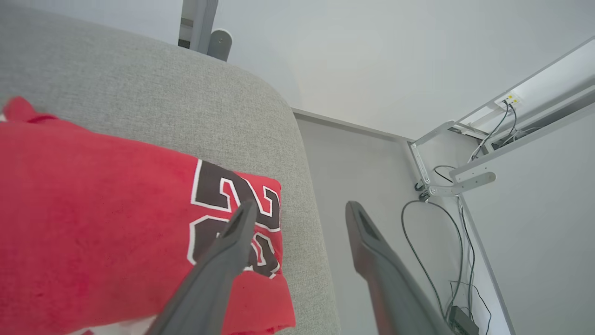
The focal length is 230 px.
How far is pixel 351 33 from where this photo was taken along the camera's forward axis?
579 mm

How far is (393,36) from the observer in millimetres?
613

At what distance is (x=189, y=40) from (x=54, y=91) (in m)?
0.332

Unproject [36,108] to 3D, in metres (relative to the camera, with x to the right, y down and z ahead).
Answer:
(-0.204, -0.047, 0.173)

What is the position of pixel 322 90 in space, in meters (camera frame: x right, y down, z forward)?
(0.085, -0.243, 0.733)

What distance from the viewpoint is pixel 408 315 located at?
65 mm

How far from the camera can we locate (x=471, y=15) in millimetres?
600

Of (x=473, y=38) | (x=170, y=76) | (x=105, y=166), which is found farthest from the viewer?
(x=473, y=38)

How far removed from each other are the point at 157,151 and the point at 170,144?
1.96 inches

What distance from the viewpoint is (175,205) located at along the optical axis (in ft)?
0.511

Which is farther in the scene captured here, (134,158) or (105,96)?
(105,96)

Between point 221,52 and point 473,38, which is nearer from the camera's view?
point 221,52

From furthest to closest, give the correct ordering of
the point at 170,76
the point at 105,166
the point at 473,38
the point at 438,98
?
the point at 438,98 → the point at 473,38 → the point at 170,76 → the point at 105,166

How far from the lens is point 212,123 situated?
0.260 meters

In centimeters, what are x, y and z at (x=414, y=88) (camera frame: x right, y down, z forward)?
(42.2, -28.1, 82.0)

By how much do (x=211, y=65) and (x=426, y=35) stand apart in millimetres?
617

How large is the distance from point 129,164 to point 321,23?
0.541 m

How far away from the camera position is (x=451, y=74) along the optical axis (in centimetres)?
79.7

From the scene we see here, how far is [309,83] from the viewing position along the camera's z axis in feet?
2.278

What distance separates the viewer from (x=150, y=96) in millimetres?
233

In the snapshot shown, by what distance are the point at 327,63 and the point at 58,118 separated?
60.3 cm

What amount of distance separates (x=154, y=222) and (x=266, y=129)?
0.193 m

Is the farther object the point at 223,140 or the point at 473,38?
the point at 473,38
